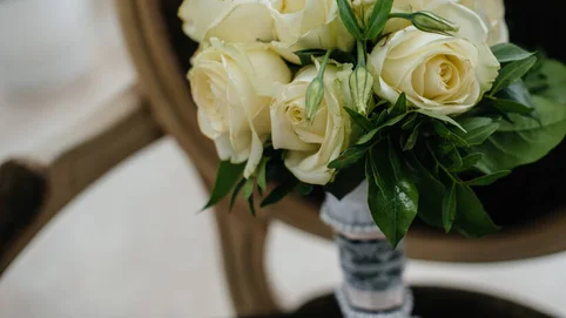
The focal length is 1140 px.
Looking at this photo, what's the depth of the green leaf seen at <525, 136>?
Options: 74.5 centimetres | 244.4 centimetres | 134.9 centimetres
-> 74.5 centimetres
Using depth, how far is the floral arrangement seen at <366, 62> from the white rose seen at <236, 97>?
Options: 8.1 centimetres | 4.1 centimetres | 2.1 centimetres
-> 8.1 centimetres
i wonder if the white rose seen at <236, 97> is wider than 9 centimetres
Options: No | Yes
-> No
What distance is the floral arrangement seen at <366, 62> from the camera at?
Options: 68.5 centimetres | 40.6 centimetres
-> 68.5 centimetres
